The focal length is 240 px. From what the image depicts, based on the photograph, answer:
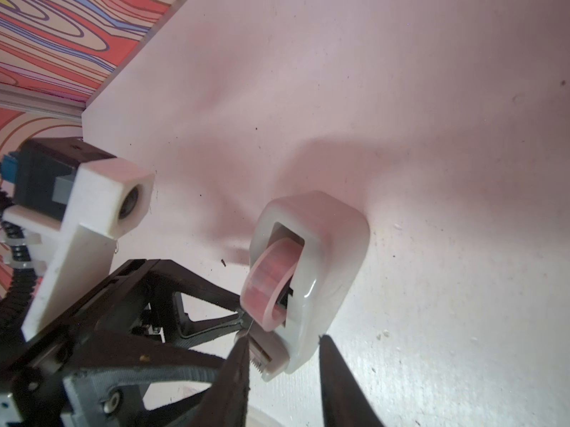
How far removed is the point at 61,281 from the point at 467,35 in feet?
0.801

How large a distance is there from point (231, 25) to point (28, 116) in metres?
0.581

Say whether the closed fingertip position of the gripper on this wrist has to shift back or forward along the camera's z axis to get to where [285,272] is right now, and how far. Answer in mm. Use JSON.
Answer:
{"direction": "forward", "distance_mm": 48}

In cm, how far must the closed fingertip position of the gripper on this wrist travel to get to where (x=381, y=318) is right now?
8.8

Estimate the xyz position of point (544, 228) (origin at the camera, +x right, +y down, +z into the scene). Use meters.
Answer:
(0.119, 0.007, 0.109)

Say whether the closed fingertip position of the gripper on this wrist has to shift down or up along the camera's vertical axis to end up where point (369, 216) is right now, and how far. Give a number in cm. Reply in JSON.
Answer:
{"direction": "up", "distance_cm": 4.9}

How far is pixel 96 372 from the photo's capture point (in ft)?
0.380

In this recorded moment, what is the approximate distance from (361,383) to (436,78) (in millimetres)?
187

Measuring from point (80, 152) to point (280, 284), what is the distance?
128mm

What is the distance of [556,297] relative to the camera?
0.108 metres

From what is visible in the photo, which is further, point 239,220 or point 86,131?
point 86,131

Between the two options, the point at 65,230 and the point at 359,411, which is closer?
the point at 359,411

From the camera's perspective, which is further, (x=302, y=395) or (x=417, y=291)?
(x=302, y=395)

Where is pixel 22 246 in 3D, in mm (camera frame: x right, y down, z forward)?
(-141, 17, 130)

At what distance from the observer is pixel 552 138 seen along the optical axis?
0.106 metres

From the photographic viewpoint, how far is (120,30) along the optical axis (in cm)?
34.8

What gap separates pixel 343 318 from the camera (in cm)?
17.3

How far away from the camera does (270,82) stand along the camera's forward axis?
0.204 meters

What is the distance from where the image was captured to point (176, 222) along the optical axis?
1.021ft

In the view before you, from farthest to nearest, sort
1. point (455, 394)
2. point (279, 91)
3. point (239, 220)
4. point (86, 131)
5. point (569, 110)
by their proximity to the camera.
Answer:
1. point (86, 131)
2. point (239, 220)
3. point (279, 91)
4. point (455, 394)
5. point (569, 110)

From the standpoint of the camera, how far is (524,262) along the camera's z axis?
0.113 metres

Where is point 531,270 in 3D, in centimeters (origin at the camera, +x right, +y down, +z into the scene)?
(11.7, 2.5, 11.2)

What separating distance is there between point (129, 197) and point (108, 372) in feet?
0.269

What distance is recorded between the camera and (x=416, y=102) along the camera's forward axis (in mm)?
137

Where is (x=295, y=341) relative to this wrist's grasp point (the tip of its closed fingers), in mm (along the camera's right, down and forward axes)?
(5, 22, 50)

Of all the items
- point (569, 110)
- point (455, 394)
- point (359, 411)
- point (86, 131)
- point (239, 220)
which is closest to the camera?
point (359, 411)

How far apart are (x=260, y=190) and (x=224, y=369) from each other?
0.522 ft
